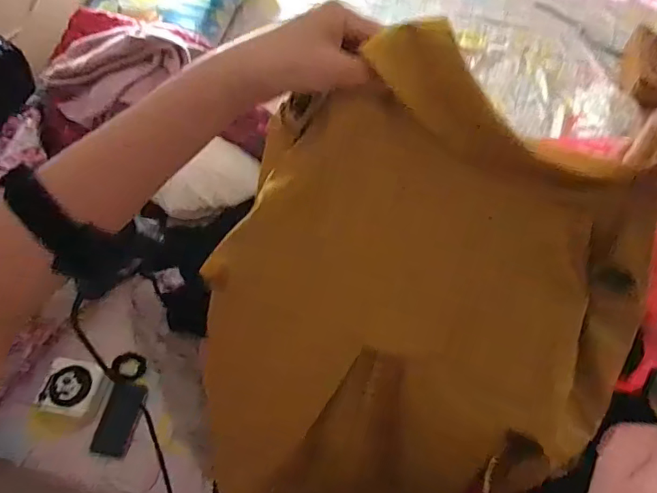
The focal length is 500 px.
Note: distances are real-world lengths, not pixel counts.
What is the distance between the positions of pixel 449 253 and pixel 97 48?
104.5 cm

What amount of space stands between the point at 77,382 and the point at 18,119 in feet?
1.823

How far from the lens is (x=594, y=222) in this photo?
0.397 m

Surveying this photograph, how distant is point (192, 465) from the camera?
0.998 m

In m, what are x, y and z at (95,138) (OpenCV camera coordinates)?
(-0.150, -0.069, 0.328)

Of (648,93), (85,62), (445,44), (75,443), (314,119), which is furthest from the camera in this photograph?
(648,93)

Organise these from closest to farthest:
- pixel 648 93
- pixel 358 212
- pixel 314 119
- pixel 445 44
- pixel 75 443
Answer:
pixel 445 44
pixel 314 119
pixel 358 212
pixel 75 443
pixel 648 93

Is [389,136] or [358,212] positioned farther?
[358,212]

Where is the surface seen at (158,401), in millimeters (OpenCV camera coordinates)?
(-358, 327, 1038)

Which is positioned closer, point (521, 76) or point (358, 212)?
point (358, 212)

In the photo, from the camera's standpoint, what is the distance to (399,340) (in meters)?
0.525

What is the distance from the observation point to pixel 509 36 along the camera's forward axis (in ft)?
5.185

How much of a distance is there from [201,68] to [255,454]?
523 millimetres

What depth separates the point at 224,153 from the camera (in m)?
1.144

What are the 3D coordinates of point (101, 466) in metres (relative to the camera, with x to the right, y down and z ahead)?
(-0.463, 0.448, 0.999)

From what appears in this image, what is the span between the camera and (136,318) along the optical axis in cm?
107.3

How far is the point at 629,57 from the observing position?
57.75 inches

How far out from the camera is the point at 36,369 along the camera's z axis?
1.030 m

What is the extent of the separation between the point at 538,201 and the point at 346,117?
17.0 centimetres

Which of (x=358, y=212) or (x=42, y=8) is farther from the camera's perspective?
(x=42, y=8)

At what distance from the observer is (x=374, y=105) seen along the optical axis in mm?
391

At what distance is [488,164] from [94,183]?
11.42 inches

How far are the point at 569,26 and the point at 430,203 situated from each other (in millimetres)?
1497
